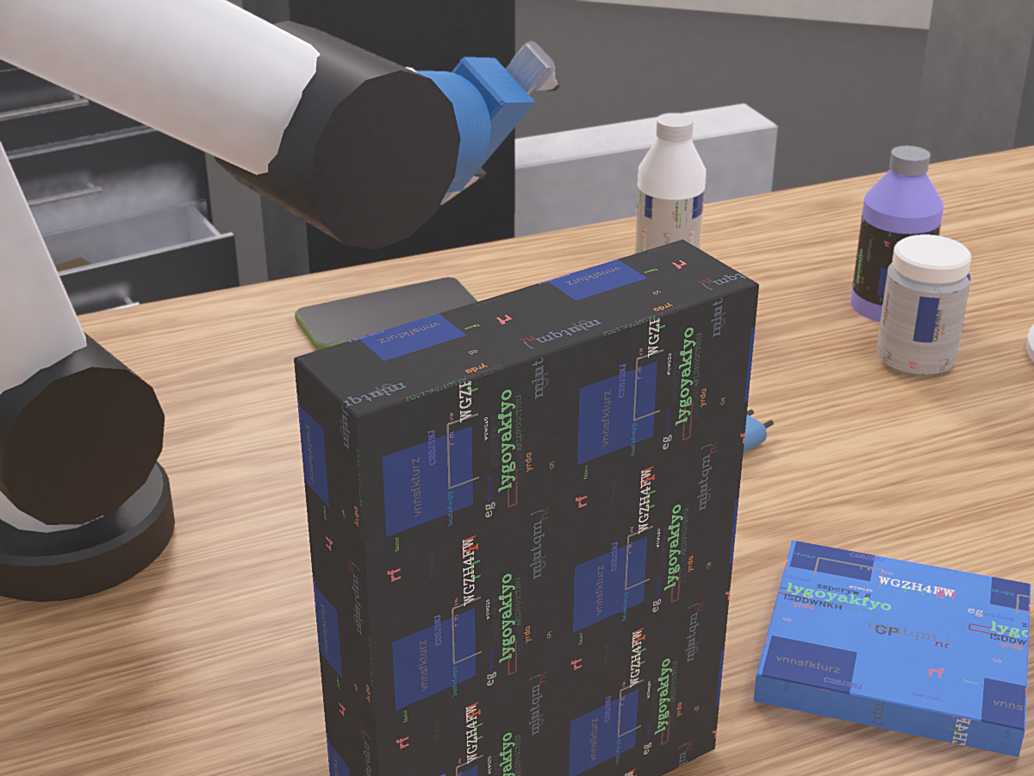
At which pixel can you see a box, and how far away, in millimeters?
(532,523), 673 millimeters

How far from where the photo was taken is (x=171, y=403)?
1.14 meters

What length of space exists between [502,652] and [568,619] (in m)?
0.04

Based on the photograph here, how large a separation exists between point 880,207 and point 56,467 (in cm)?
66.7

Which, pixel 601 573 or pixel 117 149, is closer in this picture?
pixel 601 573

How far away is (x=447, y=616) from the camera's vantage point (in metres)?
0.67

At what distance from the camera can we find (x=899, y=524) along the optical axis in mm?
1013

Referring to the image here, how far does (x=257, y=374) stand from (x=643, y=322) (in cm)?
58.0

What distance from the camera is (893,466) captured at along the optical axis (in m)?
1.07

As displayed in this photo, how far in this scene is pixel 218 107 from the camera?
828 millimetres

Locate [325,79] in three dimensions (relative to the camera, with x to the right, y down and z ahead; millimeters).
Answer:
(-107, -171, 847)

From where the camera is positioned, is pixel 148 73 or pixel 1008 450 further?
pixel 1008 450

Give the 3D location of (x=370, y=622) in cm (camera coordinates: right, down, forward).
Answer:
(-6.2, 9.9, 64.4)

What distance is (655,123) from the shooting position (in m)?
2.81

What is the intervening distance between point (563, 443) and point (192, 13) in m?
0.33

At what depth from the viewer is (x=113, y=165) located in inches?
96.02

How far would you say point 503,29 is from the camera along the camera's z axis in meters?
2.24

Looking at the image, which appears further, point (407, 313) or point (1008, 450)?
point (407, 313)
